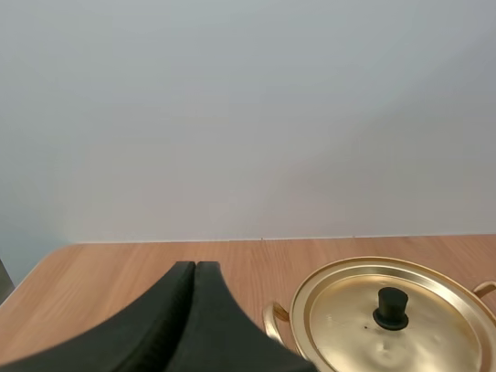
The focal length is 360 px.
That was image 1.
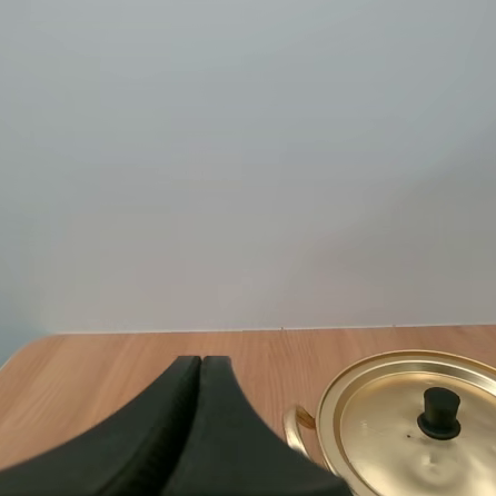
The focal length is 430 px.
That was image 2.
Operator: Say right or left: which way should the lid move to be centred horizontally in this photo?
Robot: Left.
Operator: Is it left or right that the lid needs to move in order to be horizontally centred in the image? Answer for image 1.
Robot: Left.
